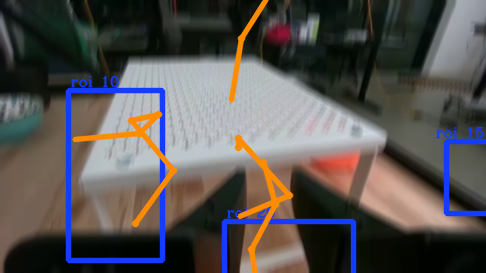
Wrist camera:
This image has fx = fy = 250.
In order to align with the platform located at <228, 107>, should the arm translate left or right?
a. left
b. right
a
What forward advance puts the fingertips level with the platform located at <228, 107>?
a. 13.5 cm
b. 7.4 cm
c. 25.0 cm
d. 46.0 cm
a
